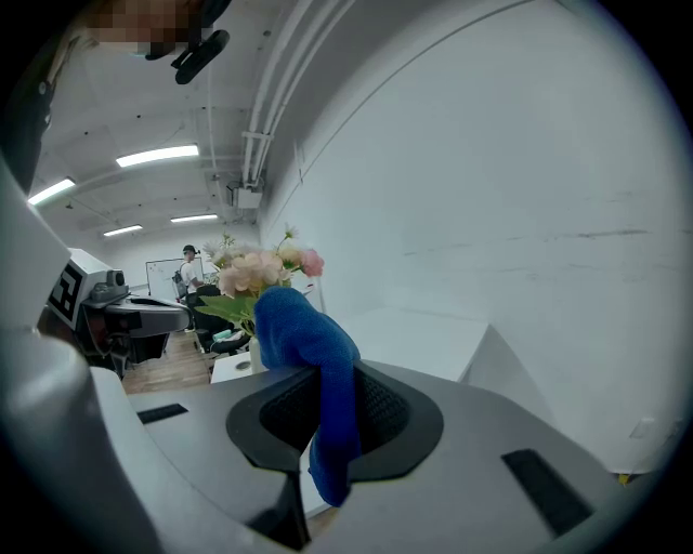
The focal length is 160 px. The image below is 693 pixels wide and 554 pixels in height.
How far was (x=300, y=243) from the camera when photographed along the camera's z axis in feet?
7.089

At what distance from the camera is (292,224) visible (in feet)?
7.500

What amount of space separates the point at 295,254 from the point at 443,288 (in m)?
0.721

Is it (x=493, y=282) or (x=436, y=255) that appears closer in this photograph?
(x=493, y=282)

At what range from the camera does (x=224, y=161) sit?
8.409ft

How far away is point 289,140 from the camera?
6.755 feet

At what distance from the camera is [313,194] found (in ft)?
5.390

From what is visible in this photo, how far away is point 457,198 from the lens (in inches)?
22.37

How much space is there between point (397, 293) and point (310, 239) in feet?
4.227

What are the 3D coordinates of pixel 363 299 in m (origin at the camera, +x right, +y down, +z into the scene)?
(0.146, 0.163, 1.221)

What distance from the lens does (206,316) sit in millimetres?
1651

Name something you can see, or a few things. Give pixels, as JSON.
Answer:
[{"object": "cloth", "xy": [314, 356]}]

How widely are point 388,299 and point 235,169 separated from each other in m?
4.120

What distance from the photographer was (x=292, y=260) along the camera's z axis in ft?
0.726

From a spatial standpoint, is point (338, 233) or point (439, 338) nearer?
point (439, 338)

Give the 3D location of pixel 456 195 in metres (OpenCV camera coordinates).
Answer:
(0.475, -0.348, 0.570)

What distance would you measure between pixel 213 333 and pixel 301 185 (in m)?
2.166

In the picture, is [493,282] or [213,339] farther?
[213,339]
